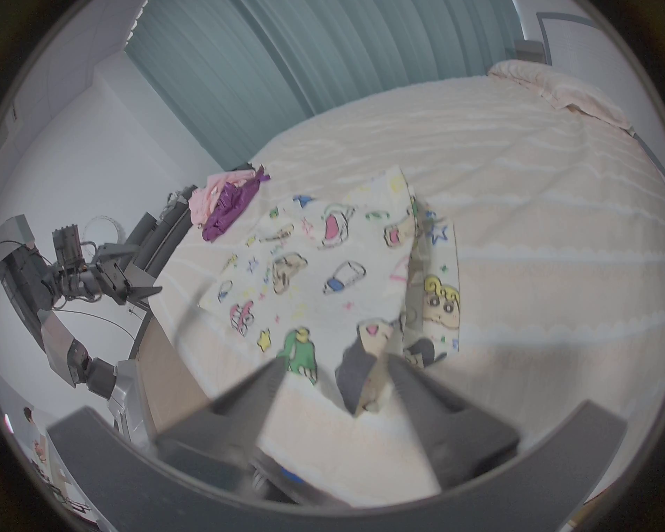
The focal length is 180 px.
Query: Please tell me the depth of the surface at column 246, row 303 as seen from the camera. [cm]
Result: 19.7
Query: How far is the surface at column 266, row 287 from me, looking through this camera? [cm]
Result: 18.9
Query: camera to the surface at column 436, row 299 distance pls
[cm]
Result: 13.5
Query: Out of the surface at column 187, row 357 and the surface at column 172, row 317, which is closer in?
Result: surface at column 187, row 357
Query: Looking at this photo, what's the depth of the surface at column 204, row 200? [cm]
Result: 58.9
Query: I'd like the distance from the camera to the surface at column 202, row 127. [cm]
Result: 151.3
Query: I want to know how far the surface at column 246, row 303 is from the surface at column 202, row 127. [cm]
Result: 257.3
